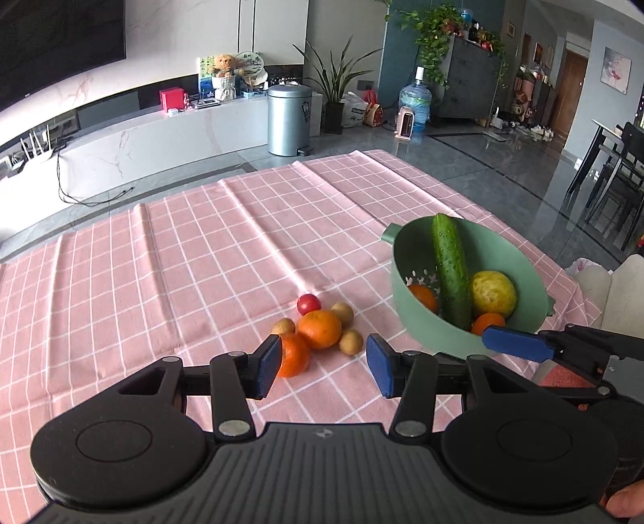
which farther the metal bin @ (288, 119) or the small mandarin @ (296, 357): metal bin
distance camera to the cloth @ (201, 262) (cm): 38.7
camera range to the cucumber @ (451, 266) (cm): 32.7
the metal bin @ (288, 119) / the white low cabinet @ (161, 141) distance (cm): 71.2
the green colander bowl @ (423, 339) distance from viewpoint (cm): 28.9
